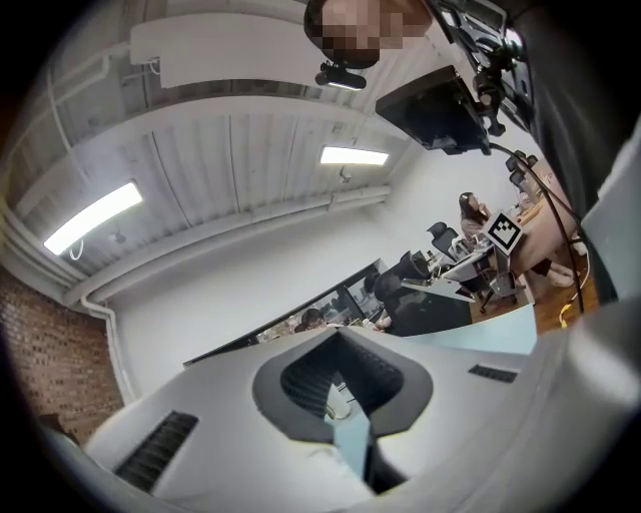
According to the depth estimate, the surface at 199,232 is 133 cm from the camera.
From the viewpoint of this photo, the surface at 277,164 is 171 cm away.
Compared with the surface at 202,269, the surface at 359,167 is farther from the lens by 78 cm.
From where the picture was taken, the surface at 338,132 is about 170 cm away.
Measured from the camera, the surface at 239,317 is 169 cm away.
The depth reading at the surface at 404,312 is 77 cm.
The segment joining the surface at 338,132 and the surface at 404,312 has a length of 220 cm.
